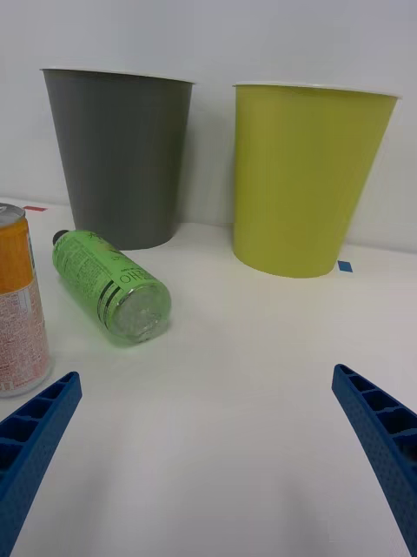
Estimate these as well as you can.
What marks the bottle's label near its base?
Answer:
Dark stripes
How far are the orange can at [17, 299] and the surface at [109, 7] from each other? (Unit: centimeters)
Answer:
51.4 cm
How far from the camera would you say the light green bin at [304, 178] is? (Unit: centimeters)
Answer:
40.0 cm
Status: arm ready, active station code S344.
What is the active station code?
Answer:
The active station code is S344.
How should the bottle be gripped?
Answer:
Gently, around its middle
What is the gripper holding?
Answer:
The gripper isn't holding anything.
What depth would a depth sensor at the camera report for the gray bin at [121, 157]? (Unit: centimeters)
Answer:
44.0 cm
